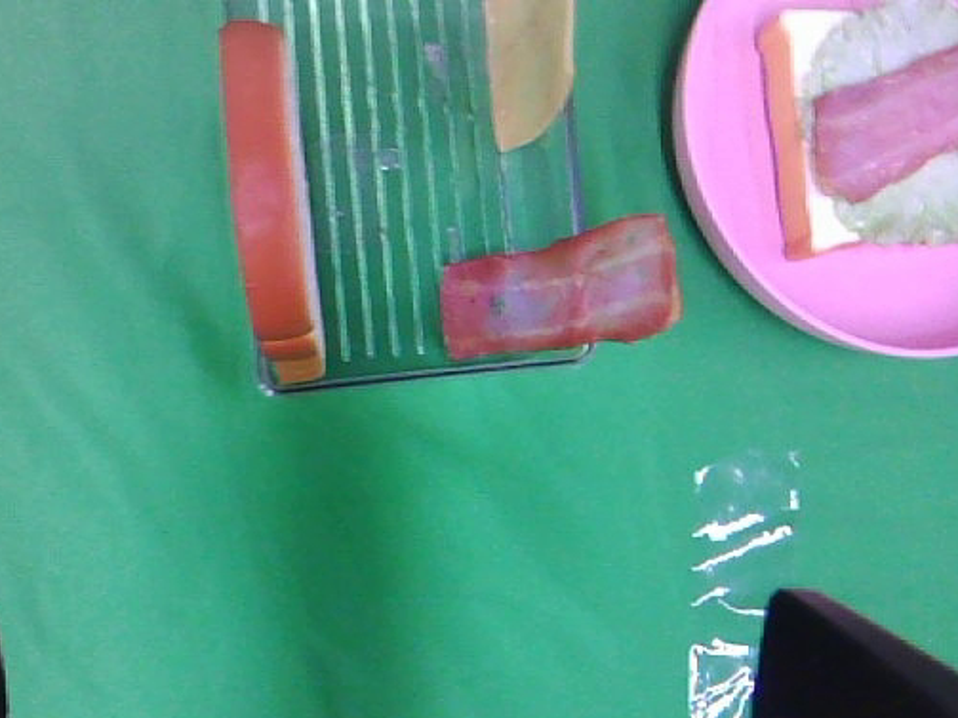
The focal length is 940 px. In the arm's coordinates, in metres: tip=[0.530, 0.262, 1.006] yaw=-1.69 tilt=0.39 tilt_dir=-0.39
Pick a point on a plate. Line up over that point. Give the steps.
Plate: at (892, 299)
Where the gripper would land: (292, 494)
Offset right in the image: about 0.268 m
Offset up in the image: about 0.092 m
Image right, in the arm's axes = (cos(yaw), sin(yaw)) = (cos(-1.69), sin(-1.69)) = (-0.119, -0.993)
Image up, in the arm's axes = (-sin(yaw), cos(yaw)) = (0.993, -0.119)
Move = offset right * image right + offset up * image up = 0.268 * (-0.119, -0.993) + 0.092 * (0.993, -0.119) = (0.059, -0.277) m
Target = tip + move = (0.530, 0.262) + (0.059, -0.277) = (0.589, -0.015) m
Length of the move = sqrt(0.059^2 + (-0.277)^2) = 0.283 m
Lined up before the move (within 0.02 m)? 0.283 >= 0.02, so no
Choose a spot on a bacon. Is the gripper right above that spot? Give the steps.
Bacon: at (604, 284)
Where the gripper would land: (292, 494)
Offset right in the image: about 0.112 m
Offset up in the image: about 0.084 m
Image right, in the arm's axes = (cos(yaw), sin(yaw)) = (cos(-1.69), sin(-1.69)) = (-0.119, -0.993)
Image up, in the arm's axes = (-sin(yaw), cos(yaw)) = (0.993, -0.119)
Move = offset right * image right + offset up * image up = 0.112 * (-0.119, -0.993) + 0.084 * (0.993, -0.119) = (0.070, -0.121) m
Target = tip + move = (0.530, 0.262) + (0.070, -0.121) = (0.600, 0.141) m
Length of the move = sqrt(0.070^2 + (-0.121)^2) = 0.140 m
Lined up (within 0.02 m)? 0.140 >= 0.02, so no
